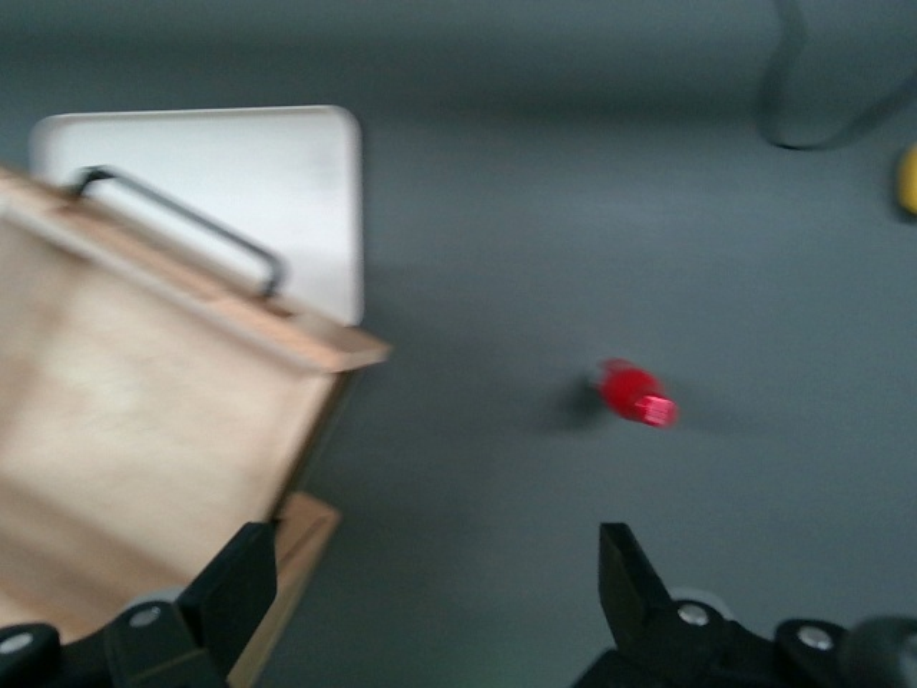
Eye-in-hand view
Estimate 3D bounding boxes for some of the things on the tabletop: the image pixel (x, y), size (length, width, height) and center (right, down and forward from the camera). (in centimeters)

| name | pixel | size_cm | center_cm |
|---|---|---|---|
| red bottle | [631, 392] | [4.9, 3.5, 19.3] | [16.9, 4.6, 55.6] |

